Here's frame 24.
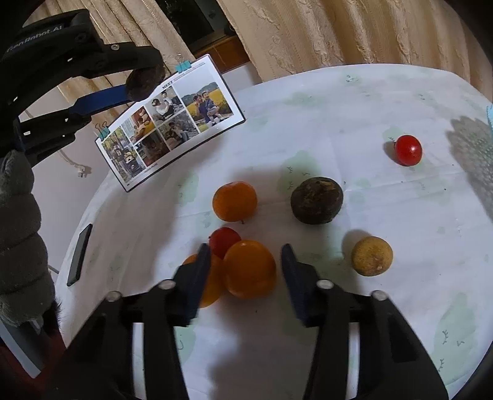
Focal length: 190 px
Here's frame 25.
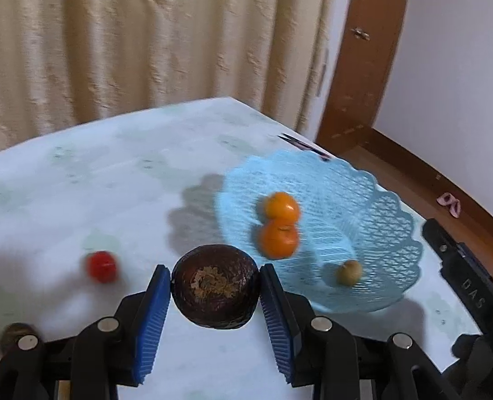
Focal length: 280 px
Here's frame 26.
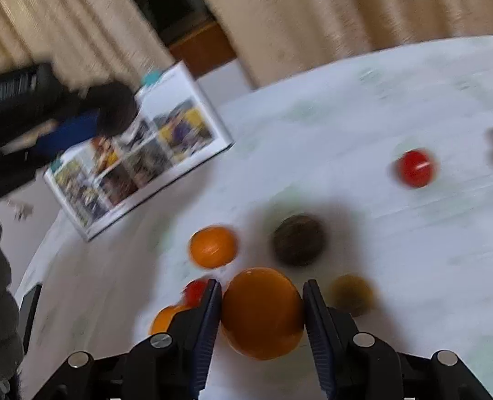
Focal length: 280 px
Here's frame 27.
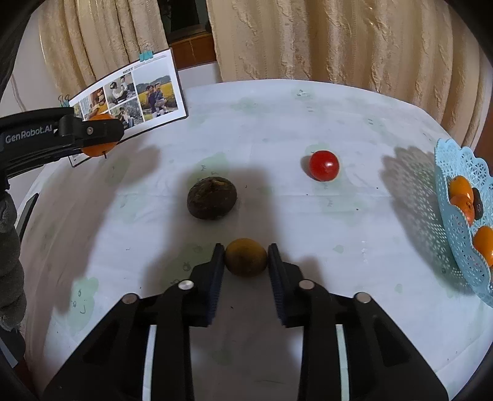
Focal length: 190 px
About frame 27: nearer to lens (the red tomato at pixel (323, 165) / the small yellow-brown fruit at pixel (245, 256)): The small yellow-brown fruit
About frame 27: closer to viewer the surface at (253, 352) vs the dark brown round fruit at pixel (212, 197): The surface at (253, 352)
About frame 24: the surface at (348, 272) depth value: 10.7cm
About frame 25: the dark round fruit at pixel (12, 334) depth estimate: 13.4cm
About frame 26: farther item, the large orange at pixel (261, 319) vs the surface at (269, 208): The surface at (269, 208)
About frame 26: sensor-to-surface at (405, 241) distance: 16.1cm
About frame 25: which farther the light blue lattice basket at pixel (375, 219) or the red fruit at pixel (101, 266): The light blue lattice basket
